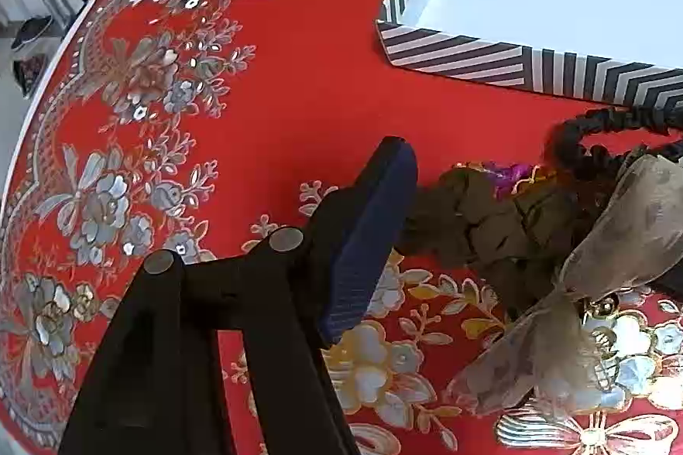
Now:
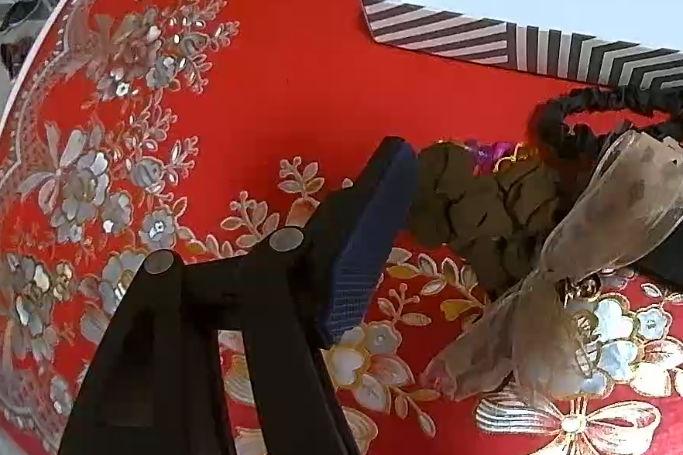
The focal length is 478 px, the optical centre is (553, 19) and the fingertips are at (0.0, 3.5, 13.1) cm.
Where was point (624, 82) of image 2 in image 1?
[639, 102]
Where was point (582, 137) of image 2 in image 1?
[599, 158]
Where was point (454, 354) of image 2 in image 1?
[475, 372]
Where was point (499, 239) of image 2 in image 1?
[519, 259]
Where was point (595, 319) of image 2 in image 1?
[614, 335]
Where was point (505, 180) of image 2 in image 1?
[524, 203]
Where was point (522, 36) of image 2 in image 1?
[537, 59]
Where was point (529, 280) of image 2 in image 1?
[548, 299]
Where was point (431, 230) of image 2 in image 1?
[452, 252]
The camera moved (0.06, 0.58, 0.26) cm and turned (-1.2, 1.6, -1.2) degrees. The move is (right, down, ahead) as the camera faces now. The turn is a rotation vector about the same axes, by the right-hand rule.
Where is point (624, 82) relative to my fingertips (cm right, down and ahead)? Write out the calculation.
In image 1: (639, 102)
Lens distortion: too large to triangulate
Estimated depth: about 23.2 cm
Right of the camera = (x - centre x) * depth / focal length = (624 - 553) * 23.2 / 478 = 3.4 cm
Down from the camera = (y - centre y) * depth / focal length = (82 - 19) * 23.2 / 478 = 3.1 cm
From the fingertips = (right, down, depth) - fingertips = (3.4, 3.1, 23.2) - (0.0, 3.5, 13.1) = (3.4, -0.4, 10.1) cm
Is that point where the fingertips would close? no
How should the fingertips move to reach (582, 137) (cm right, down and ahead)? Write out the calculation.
In image 1: (599, 158)
Lens distortion: too large to triangulate
Estimated depth: about 20.0 cm
Right of the camera: about 1.2 cm
Down from the camera: about 5.1 cm
From the fingertips = (right, down, depth) - fingertips = (1.2, 5.1, 20.0) - (0.0, 3.5, 13.1) = (1.2, 1.6, 6.9) cm
Is that point where the fingertips would close? no
